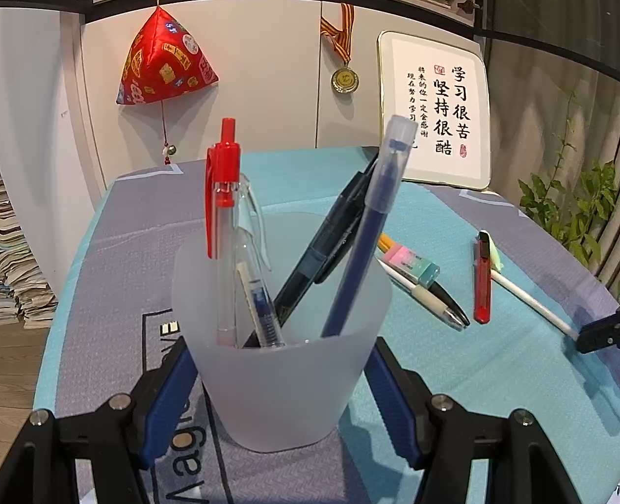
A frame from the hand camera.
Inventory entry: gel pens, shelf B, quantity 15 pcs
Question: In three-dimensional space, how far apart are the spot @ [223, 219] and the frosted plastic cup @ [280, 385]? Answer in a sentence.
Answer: A straight line from the spot @ [223, 219] to the frosted plastic cup @ [280, 385] would be 0.059 meters long.

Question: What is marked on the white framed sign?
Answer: Black Chinese characters

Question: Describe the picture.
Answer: A gripper reaches around a frosted cup of pens on a blue and grey cloth, with more stationery, a framed sign and hanging decorations behind it.

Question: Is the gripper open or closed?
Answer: The gripper is open, with its jaws apart on either side of the cup.

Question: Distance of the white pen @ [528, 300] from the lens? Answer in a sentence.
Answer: Seen from the camera, the white pen @ [528, 300] lies at a depth of 0.223 meters.

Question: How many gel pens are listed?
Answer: The entry lists 15 pcs of gel pens.

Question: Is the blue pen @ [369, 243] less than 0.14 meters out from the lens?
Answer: Yes.

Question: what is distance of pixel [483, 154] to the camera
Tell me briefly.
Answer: Pixel [483, 154] lies at roughly 0.405 meters from the camera.

